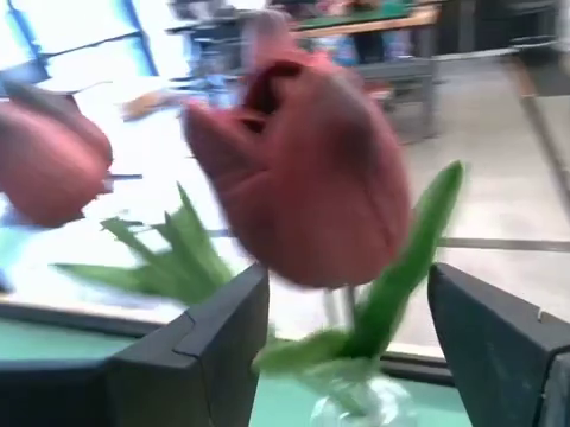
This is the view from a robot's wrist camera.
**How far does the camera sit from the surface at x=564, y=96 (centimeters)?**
Approximately 314.0 cm.

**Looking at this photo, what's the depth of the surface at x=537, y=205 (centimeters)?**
I'd estimate 196.8 cm.

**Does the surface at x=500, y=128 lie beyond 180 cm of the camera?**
yep

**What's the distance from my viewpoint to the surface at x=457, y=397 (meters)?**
That's 0.325 m.

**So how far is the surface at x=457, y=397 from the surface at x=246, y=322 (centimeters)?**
Just about 32.5 cm.

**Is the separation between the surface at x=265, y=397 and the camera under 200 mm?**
nope

